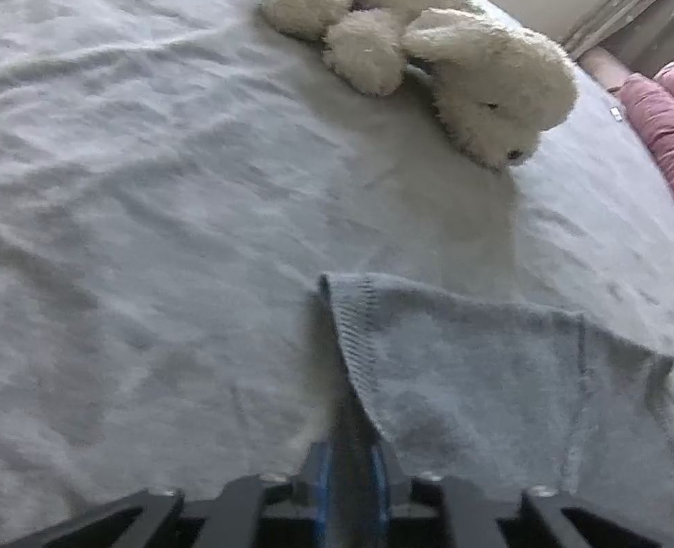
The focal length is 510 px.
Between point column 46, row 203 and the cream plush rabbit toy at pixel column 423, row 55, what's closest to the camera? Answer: point column 46, row 203
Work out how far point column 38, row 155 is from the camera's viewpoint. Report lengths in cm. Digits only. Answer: 19.1
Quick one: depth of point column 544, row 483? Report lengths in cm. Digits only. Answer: 21.2
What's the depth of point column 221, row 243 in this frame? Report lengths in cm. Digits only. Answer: 21.3
